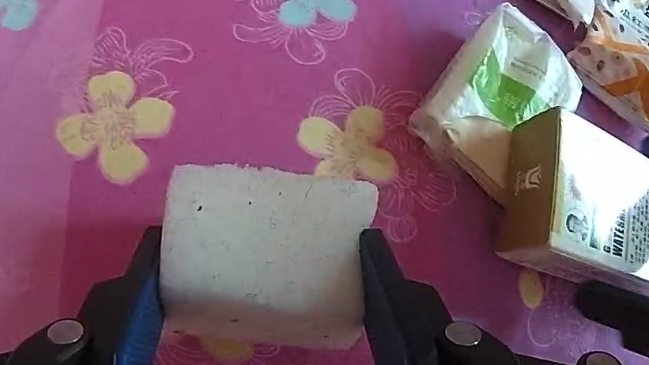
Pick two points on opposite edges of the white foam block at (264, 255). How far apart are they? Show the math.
Physical size ≈ 4.2 cm
Endpoints: (254, 340), (275, 169)
Size in the image = √((275 − 254)² + (340 − 169)²) = 172 px
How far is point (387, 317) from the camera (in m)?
0.08
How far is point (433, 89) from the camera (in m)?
0.18
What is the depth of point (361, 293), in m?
0.10
